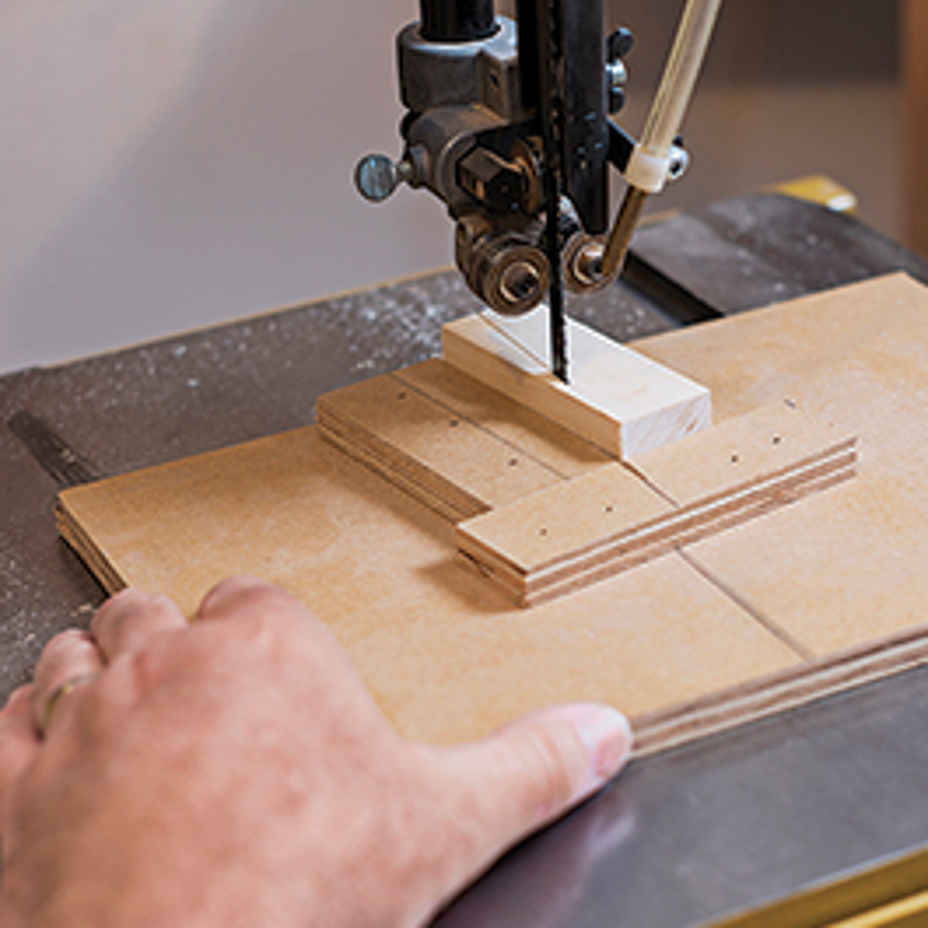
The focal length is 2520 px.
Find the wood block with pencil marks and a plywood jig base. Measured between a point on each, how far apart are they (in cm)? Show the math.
Wood block with pencil marks: pixel (656, 502), depth ~ 78.4 cm
Plywood jig base: pixel (712, 604), depth ~ 75.6 cm
Gap across the image ~ 3.5 cm
Depth gap = 78.4 - 75.6 = 2.8 cm
Distance = sqrt(gap across the image**2 + depth gap**2) = sqrt(3.5**2 + 2.8**2) = 4.5 cm
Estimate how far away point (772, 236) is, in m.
1.037
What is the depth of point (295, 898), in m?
0.644
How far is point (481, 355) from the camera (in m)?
0.865
